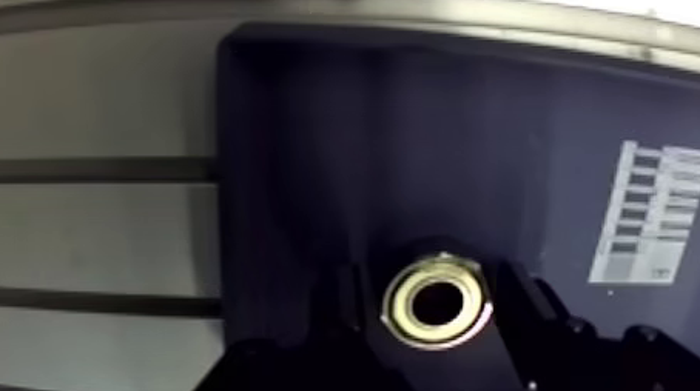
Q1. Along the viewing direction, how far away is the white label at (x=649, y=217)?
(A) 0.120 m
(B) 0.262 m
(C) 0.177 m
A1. (C)

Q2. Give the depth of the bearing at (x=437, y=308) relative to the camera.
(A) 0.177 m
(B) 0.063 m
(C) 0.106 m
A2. (A)

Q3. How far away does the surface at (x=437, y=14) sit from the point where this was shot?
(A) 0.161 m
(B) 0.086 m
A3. (A)

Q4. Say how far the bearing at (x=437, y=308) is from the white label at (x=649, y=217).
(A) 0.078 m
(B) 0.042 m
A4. (A)

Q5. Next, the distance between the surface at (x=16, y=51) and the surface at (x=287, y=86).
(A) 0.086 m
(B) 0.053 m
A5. (A)

